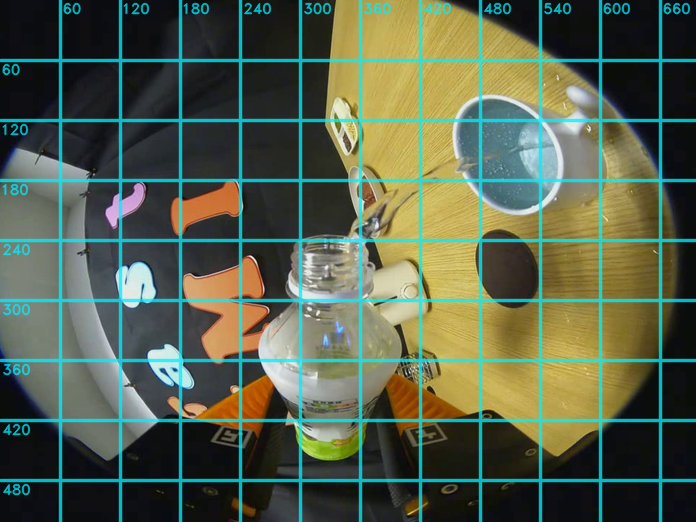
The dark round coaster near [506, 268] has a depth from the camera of 9.2 inches.
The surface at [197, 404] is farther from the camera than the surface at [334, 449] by 19.9 inches.
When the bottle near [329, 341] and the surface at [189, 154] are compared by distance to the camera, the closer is the bottle near [329, 341].
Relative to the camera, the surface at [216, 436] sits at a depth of 2.1 inches.
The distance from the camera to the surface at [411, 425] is 2.9 inches.
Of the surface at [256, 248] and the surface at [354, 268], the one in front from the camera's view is the surface at [354, 268].
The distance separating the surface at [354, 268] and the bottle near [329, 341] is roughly 1.3 inches.
